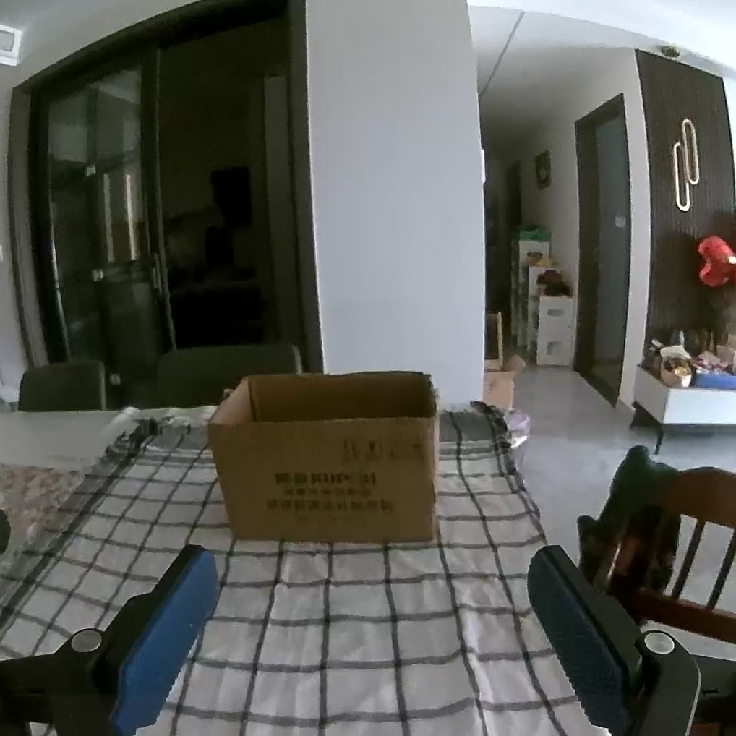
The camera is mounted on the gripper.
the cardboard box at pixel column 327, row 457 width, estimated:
0.228 metres.
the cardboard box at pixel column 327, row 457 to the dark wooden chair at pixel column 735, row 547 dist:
0.515 metres.
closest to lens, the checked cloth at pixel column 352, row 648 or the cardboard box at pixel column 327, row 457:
The checked cloth.
